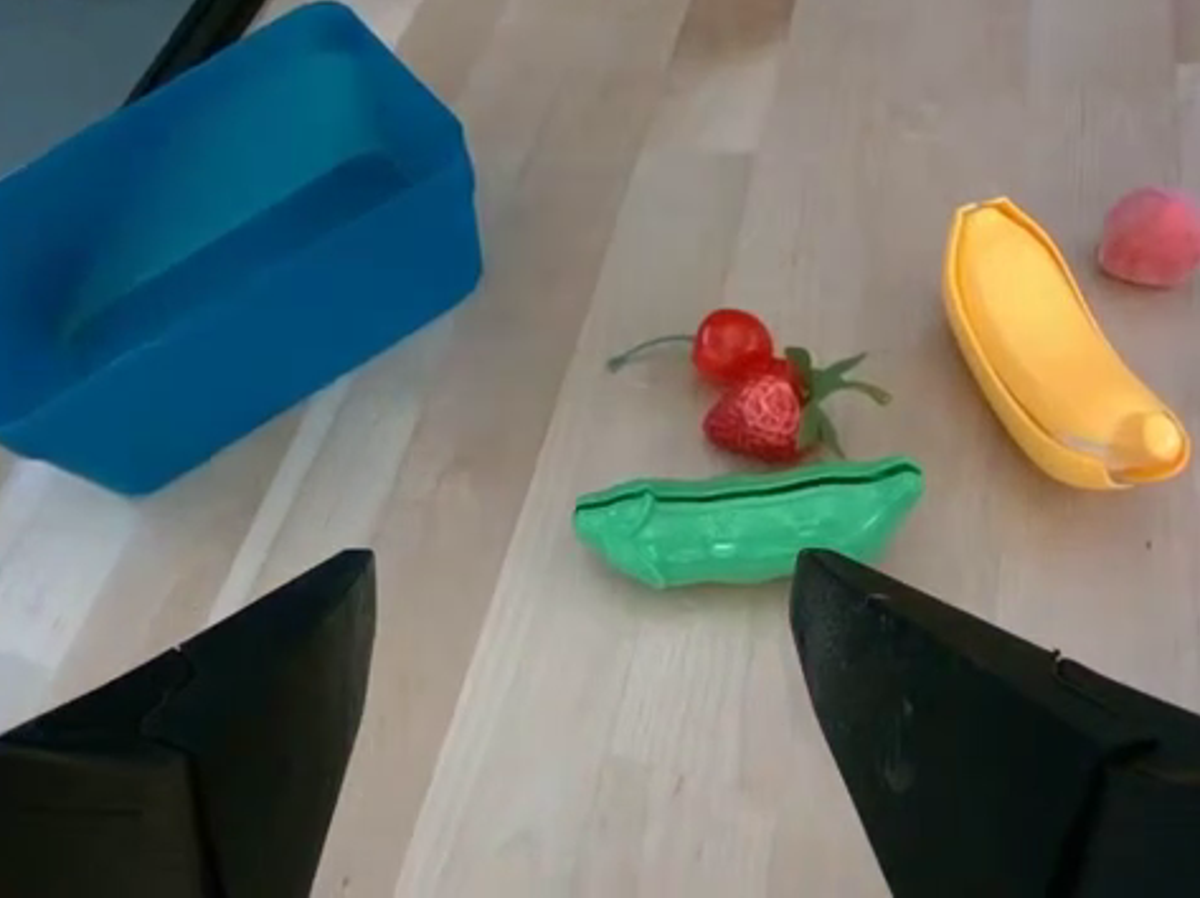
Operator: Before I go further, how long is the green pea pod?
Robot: About 86 mm.
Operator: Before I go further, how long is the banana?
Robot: About 88 mm.
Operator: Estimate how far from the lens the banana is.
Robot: About 207 mm.
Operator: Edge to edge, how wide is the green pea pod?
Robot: About 29 mm.
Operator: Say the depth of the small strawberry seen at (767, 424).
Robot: About 238 mm.
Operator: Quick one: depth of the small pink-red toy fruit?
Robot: About 243 mm.
